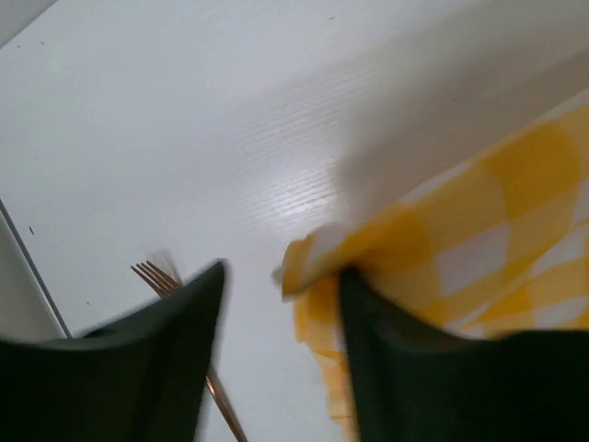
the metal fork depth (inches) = 11.9
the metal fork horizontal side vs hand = left
